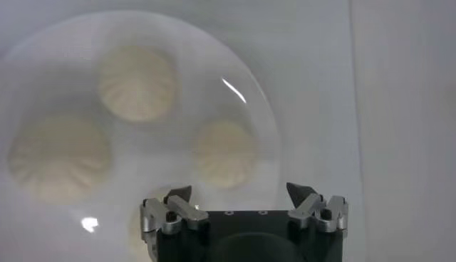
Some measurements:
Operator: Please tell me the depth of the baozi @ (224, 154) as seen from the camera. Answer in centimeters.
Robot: 30.1 centimeters
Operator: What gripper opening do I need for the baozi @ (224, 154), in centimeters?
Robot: 8.4 centimeters
